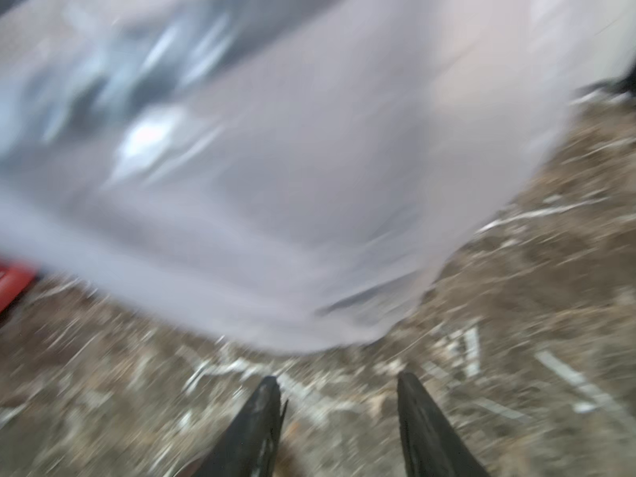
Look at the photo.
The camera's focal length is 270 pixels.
[request] Find the depth of the spot at pixel (171, 437).
[reply] It's roughly 288 mm from the lens.
[request] How much distance separates the camera from the spot at pixel (268, 367)?
[reply] That's 288 mm.
[request] What's the camera depth reading for the spot at pixel (623, 341)?
[reply] Its depth is about 200 mm.
[request] quick check: the spot at pixel (425, 311) or the spot at pixel (470, 423) closer to cam?
[reply] That's the spot at pixel (470, 423).
[request] What's the straight distance from the spot at pixel (470, 423) over to the spot at pixel (479, 451)?
[reply] Estimated: 17 mm.
[request] distance camera the spot at pixel (503, 337)
[reply] 230 mm or so.
[request] Guess how far the spot at pixel (479, 451) is from the lens.
[reply] It's roughly 201 mm from the lens.
